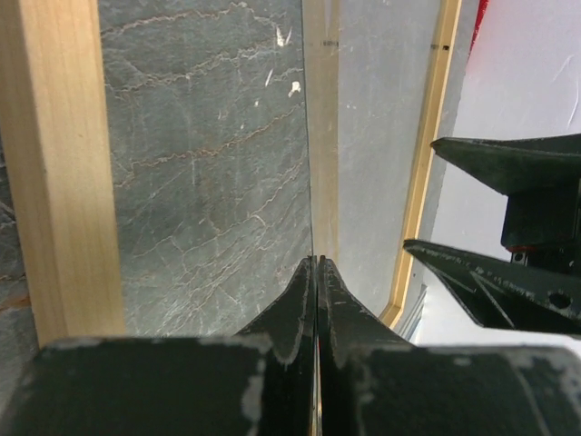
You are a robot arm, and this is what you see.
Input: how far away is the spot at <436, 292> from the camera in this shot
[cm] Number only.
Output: 76.4
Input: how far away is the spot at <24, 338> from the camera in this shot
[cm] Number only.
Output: 10.7
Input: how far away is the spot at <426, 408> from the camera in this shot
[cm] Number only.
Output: 2.9
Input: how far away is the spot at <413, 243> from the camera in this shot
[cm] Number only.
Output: 21.9
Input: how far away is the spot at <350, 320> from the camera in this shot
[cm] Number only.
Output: 8.7
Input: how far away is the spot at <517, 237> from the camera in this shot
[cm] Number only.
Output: 24.6
